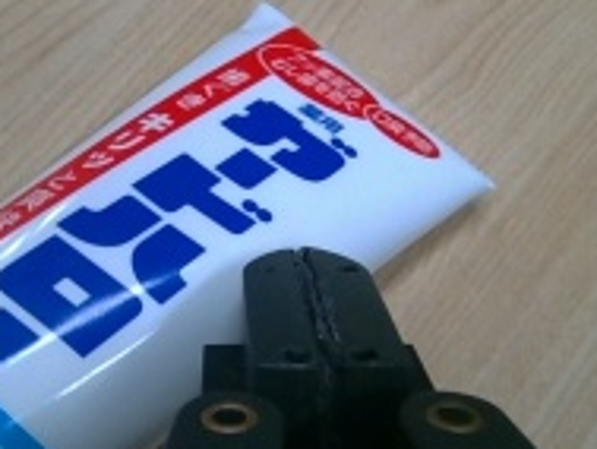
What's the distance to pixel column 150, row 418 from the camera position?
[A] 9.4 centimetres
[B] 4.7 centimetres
[A]
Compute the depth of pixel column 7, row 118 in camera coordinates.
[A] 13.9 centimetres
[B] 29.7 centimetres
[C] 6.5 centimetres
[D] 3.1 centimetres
[A]
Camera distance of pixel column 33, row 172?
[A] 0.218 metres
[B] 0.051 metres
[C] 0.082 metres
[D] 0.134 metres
[D]
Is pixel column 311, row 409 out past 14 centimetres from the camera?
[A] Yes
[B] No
[B]
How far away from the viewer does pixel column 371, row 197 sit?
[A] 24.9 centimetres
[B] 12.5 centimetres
[B]
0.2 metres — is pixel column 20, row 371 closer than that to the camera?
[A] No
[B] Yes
[B]
